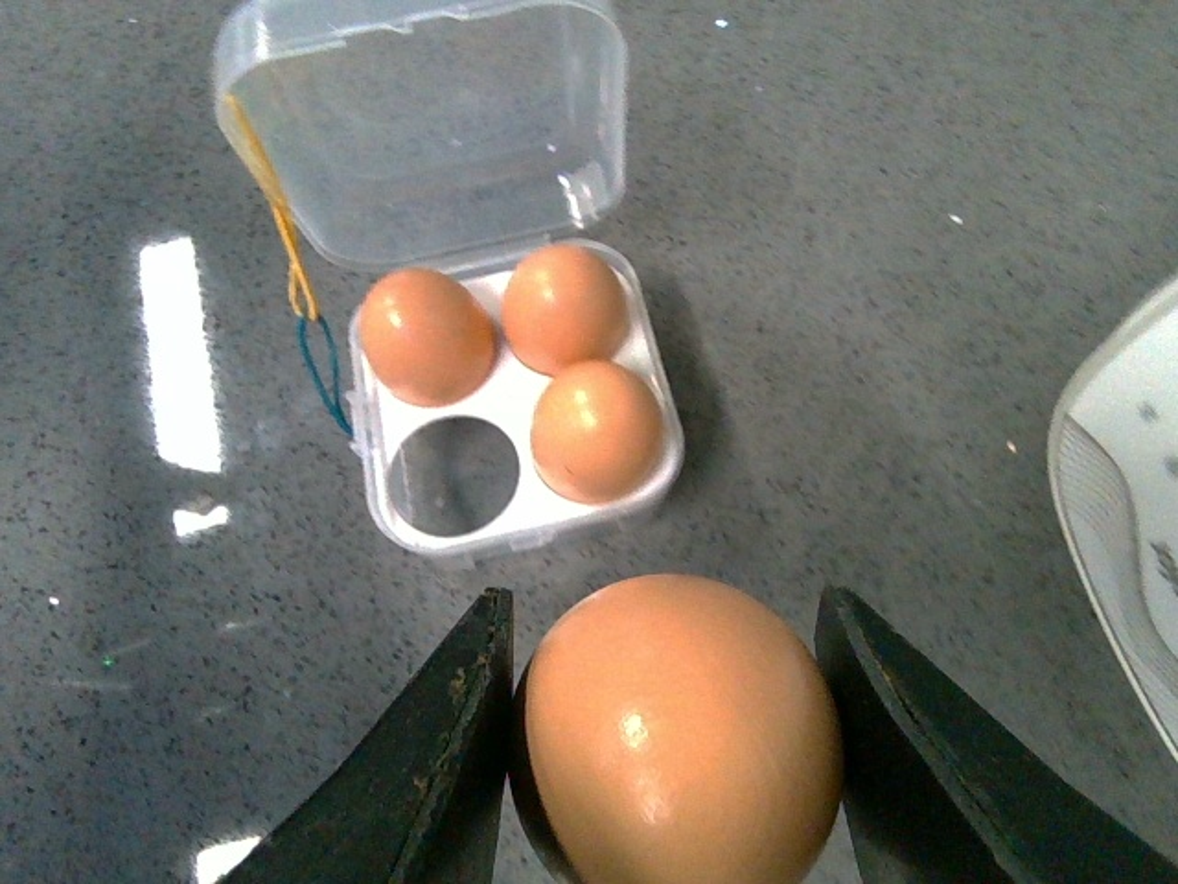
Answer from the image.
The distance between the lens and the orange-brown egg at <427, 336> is 22cm.
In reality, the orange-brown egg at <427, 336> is 4cm wide.
